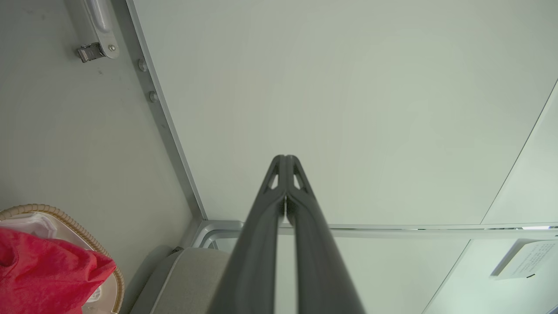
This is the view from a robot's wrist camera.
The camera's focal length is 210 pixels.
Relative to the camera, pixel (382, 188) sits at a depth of 76.2 centimeters.
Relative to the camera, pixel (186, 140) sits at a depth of 73.5 centimeters.
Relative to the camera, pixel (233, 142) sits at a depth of 72.5 centimeters.
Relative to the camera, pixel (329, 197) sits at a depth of 81.6 centimeters.
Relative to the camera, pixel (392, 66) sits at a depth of 54.2 centimeters.
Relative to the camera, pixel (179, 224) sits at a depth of 86.8 centimeters.
